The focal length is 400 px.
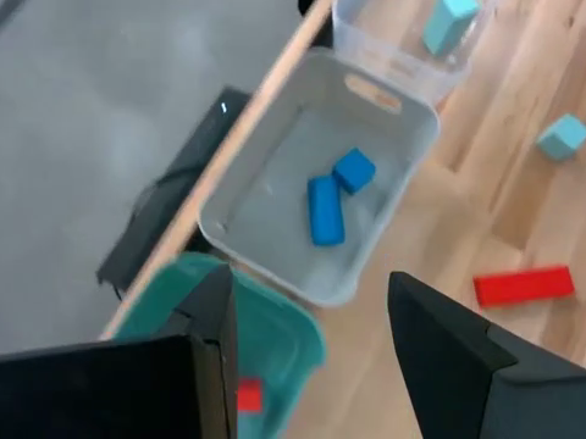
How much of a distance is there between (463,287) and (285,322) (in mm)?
173

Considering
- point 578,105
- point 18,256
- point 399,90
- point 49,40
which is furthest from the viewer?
point 49,40

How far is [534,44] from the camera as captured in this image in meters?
0.436

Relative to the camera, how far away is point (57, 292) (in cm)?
123.5

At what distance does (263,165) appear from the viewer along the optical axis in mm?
398

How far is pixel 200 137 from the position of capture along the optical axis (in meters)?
0.825

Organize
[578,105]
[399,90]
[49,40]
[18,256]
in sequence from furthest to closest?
1. [49,40]
2. [18,256]
3. [578,105]
4. [399,90]

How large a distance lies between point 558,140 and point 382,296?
23.6 cm

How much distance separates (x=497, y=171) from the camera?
0.400 metres

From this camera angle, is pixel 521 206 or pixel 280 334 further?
pixel 521 206

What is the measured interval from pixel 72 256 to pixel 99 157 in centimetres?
33.3

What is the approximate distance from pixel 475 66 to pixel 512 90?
0.048 meters

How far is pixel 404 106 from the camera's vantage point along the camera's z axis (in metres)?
0.360

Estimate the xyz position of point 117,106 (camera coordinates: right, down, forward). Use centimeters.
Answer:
(-59.6, -38.5, 137.2)

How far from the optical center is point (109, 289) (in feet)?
4.048

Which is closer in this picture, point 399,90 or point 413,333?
point 413,333

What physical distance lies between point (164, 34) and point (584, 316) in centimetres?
150.4

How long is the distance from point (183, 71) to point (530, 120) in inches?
48.98

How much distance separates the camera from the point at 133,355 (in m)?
0.040

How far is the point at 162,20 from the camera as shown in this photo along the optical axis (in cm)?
144.8

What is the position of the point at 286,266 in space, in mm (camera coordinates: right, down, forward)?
(-6, 45, 377)

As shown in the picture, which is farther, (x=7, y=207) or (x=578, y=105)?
(x=7, y=207)

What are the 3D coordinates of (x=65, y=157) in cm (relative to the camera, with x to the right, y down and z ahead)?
(-75.1, -20.4, 133.3)
